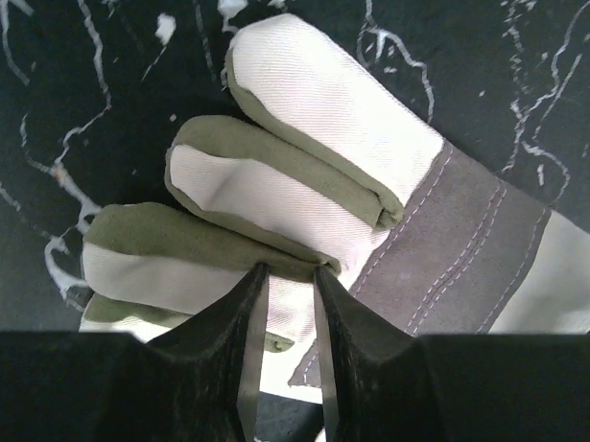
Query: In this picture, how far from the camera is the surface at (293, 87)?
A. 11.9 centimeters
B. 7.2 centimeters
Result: A
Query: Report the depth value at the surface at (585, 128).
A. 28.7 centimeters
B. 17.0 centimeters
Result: B
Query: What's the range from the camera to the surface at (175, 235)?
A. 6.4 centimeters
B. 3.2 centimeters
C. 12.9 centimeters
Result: C
